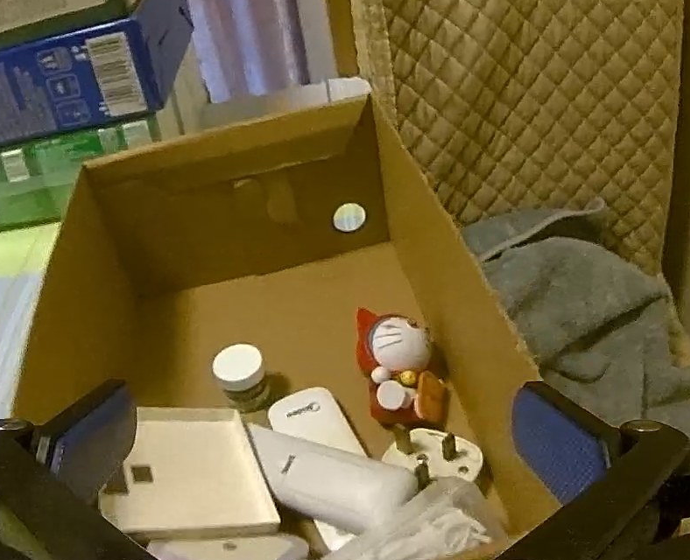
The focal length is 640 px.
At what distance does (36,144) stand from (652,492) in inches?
23.59

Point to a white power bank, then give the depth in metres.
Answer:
(327, 458), 0.332 metres

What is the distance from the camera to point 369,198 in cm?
48.9

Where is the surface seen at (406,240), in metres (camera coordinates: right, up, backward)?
(0.042, 0.027, -0.440)

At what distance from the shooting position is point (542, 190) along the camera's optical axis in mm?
798

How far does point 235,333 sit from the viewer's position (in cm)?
46.4

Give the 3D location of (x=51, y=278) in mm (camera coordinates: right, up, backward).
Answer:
(-161, -1, -335)

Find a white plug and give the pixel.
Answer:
[433,455]

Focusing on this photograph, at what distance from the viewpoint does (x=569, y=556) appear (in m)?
0.06

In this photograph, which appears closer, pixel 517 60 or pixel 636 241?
pixel 517 60

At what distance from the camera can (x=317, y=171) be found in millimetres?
463

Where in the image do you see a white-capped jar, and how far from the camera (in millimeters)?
(238, 372), 392 millimeters

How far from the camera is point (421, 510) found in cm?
28.8

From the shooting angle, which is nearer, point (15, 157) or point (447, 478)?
point (447, 478)

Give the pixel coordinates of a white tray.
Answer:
(186, 472)

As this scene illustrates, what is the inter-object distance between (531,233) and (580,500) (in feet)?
2.35

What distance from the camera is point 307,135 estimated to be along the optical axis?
0.44m

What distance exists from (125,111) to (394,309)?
0.29 meters

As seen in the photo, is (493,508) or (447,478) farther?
(493,508)

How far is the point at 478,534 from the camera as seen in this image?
0.909ft

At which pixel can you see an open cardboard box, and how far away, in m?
(418, 187), 0.362 m

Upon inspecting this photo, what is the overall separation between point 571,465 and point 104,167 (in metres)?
0.40

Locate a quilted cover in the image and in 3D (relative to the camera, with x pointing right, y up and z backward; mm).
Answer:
[518, 57], at (203, 255, -709)
